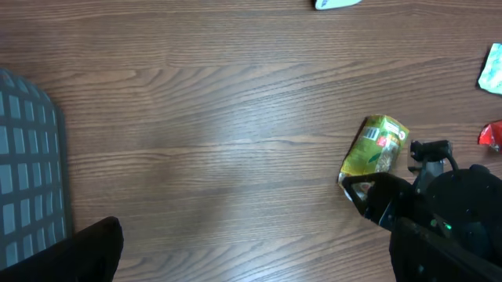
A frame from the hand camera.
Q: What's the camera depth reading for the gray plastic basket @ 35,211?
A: approximately 26.9 cm
